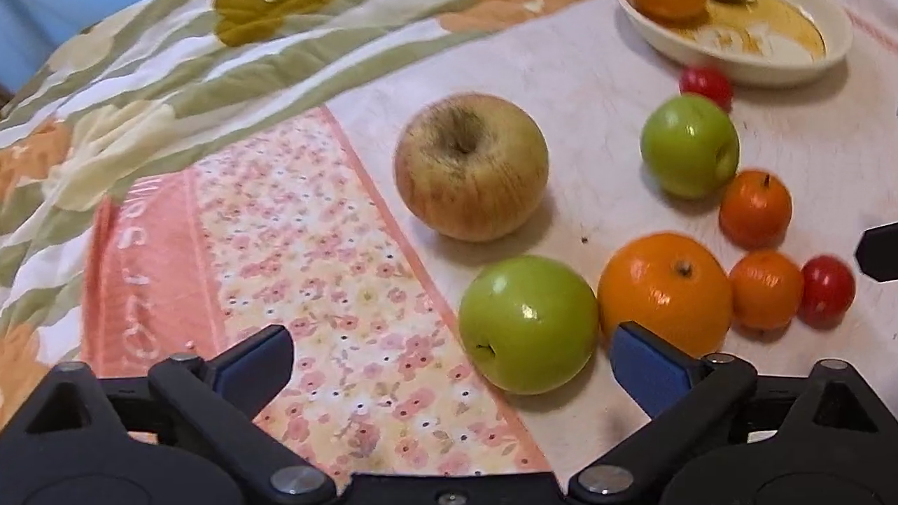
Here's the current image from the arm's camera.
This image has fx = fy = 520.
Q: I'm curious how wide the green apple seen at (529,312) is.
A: 54 millimeters
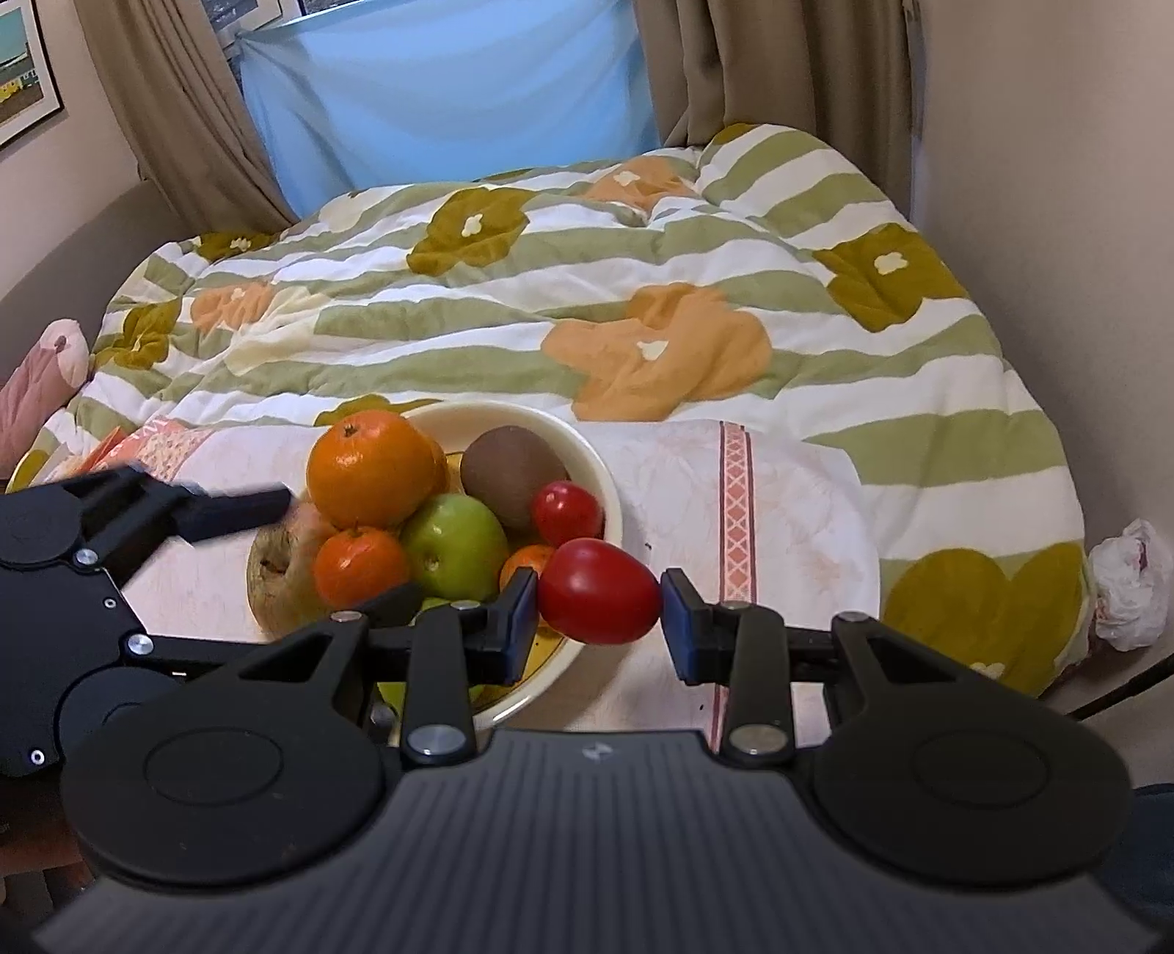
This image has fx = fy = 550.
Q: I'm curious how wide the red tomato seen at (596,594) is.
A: 31 millimeters
